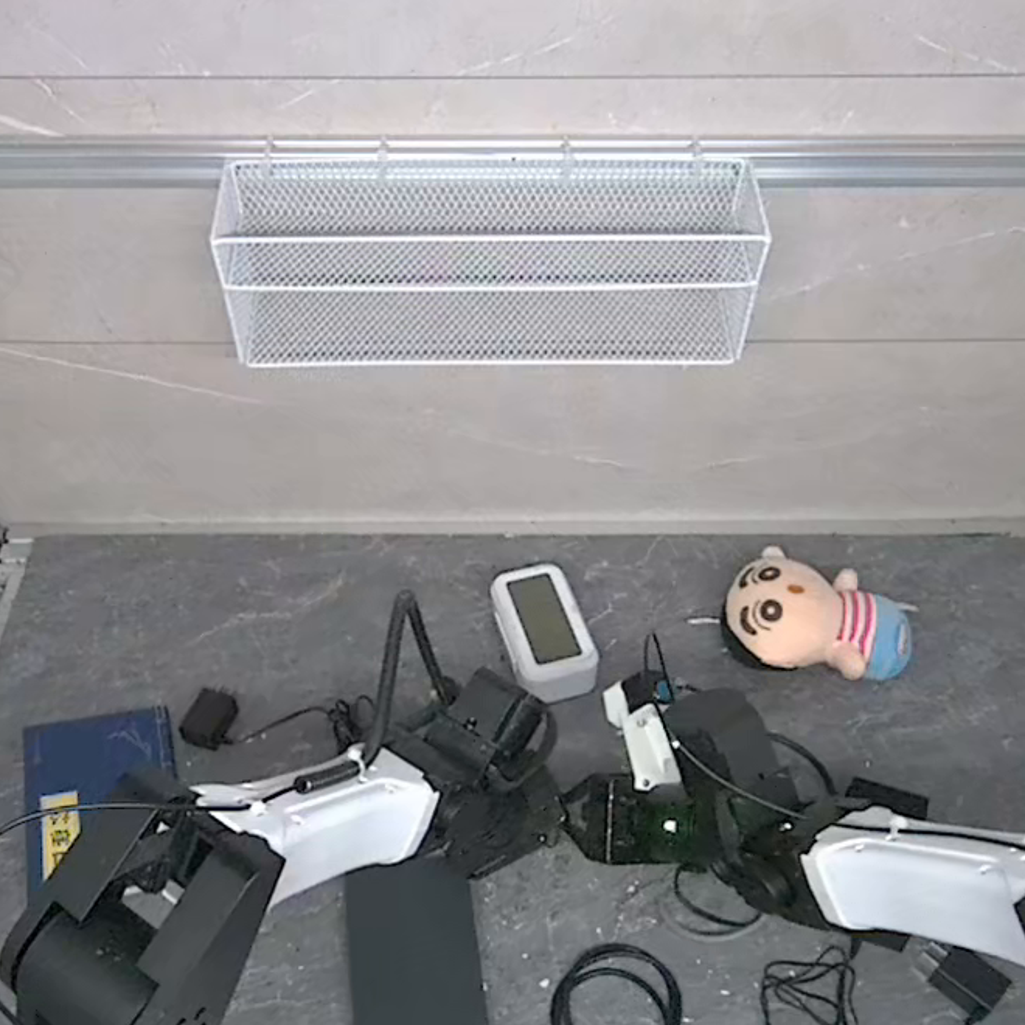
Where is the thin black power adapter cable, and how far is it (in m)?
(809, 1007), 0.897 m
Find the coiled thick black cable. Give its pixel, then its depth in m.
(601, 955), 0.921 m
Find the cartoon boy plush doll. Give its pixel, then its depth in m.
(778, 611), 1.053 m
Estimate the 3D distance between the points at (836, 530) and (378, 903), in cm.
66.9
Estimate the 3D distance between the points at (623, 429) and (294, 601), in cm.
38.7
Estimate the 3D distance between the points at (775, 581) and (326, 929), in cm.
52.2
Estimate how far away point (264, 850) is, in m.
0.532
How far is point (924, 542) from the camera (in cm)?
124.0
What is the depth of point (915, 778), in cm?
103.9
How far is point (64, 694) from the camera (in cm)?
110.4
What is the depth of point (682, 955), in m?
0.922
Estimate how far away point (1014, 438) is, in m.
1.192
